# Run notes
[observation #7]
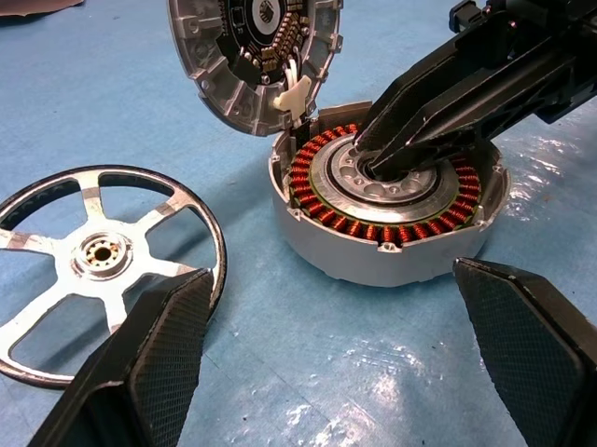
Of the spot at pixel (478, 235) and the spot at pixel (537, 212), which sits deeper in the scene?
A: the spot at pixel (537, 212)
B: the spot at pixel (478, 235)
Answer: A
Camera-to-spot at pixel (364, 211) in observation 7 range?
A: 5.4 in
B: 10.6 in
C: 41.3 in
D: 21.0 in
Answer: A
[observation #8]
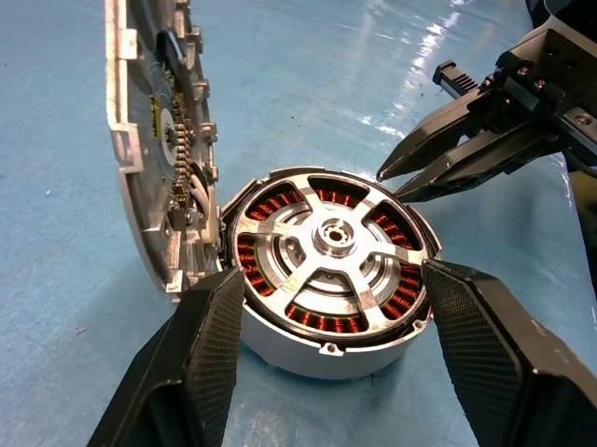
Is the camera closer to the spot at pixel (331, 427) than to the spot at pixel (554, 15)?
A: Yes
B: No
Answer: A
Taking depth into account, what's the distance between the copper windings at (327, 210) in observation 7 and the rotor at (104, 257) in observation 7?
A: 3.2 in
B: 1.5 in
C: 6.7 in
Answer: A
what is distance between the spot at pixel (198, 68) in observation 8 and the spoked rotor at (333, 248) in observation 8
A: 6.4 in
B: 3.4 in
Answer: B
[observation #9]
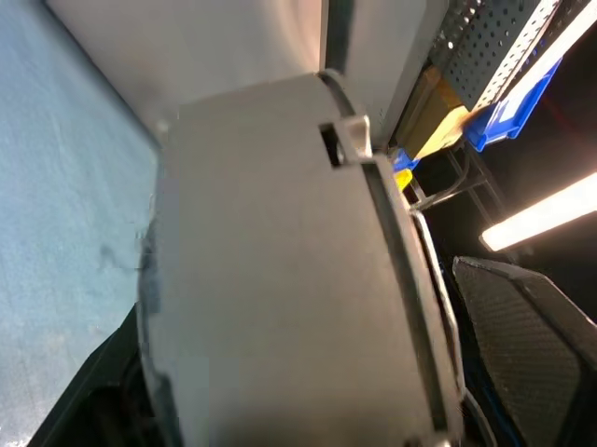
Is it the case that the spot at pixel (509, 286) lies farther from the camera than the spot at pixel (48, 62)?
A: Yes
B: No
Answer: B
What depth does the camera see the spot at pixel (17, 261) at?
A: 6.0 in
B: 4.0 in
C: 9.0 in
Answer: C
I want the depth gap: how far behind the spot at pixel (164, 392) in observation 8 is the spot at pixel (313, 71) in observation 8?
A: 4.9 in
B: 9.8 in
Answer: B
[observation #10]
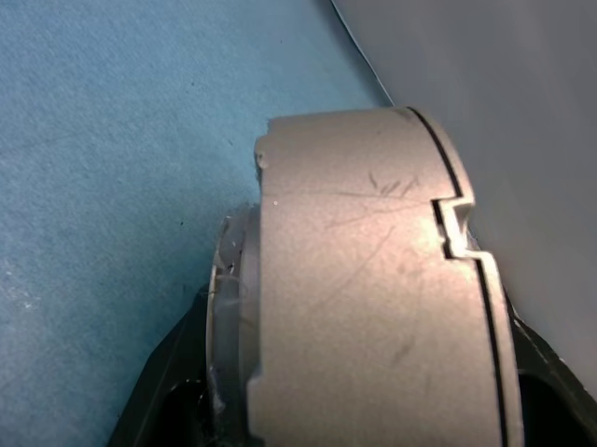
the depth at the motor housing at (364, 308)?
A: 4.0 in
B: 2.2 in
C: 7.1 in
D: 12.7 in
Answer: B
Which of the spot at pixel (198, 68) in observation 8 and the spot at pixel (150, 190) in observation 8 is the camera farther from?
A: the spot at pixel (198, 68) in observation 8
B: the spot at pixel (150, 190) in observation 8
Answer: A
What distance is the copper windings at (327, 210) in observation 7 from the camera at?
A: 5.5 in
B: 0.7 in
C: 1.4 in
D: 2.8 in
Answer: A
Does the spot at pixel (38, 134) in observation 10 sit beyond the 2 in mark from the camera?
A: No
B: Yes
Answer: B
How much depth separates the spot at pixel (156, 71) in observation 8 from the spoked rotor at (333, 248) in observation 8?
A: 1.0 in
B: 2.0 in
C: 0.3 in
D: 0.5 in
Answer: B
